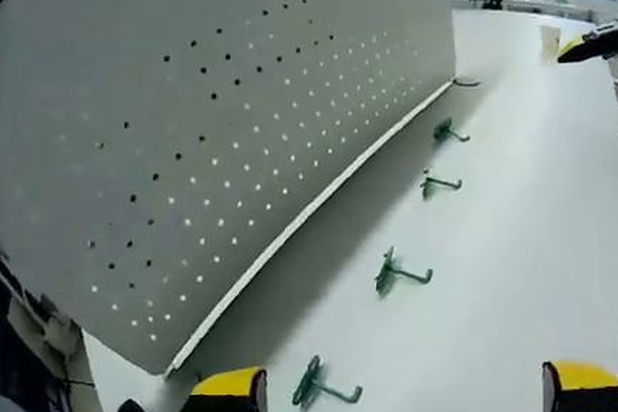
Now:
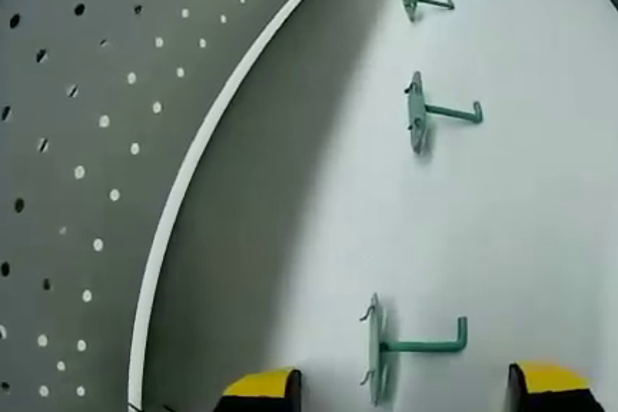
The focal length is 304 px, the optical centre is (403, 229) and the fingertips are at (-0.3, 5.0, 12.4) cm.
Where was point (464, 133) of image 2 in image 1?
[413, 288]
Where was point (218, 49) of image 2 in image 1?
[296, 191]
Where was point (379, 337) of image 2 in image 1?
[312, 375]
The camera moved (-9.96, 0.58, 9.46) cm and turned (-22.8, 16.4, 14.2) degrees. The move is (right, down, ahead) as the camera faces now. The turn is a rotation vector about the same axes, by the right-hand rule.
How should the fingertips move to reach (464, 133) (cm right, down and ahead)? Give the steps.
In image 1: (413, 288)
Lens distortion: small
Without the rotation = (413, 288) rotated by (22.8, -16.4, -14.2) degrees = (323, 173)
Disparity in x = 323 - 464 = -141 px
Pixels from centre = 323 - 403 = -80 px
Depth = (focal length · move right - pixels from centre · move ahead) / disparity = (304 · (-9.96) - (-80) · 9.46) / (-141) = (-3027.84 - (-756.8)) / (-141) = -2271.04 / (-141) = 16.1 cm
Right of the camera ≈ 3.4 cm
Down from the camera ≈ -5.3 cm
From the fingertips = (right, down, depth) - fingertips = (3.4, -5.3, 16.1) - (-0.3, 5.0, 12.4) = (3.7, -10.3, 3.7) cm
Would the fingertips close on that exact spot? no
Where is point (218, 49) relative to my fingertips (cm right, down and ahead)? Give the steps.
In image 1: (296, 191)
Lens distortion: too large to triangulate
Depth ≈ 14.4 cm
Right of the camera ≈ -12.1 cm
Down from the camera ≈ -11.7 cm
From the fingertips = (right, down, depth) - fingertips = (-12.1, -11.7, 14.4) - (-0.3, 5.0, 12.4) = (-11.8, -16.7, 2.0) cm
Would the fingertips close on that exact spot? no
